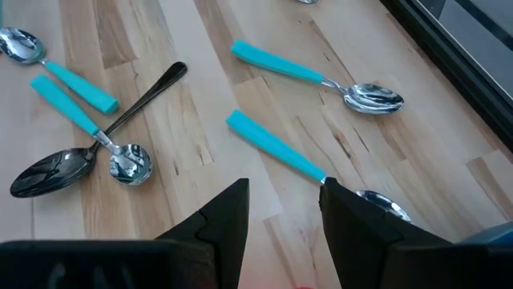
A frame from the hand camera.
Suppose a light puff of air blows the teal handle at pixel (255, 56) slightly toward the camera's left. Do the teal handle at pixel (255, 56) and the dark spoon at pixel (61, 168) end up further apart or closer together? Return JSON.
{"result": "closer together"}
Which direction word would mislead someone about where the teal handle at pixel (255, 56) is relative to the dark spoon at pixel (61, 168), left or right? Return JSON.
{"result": "left"}
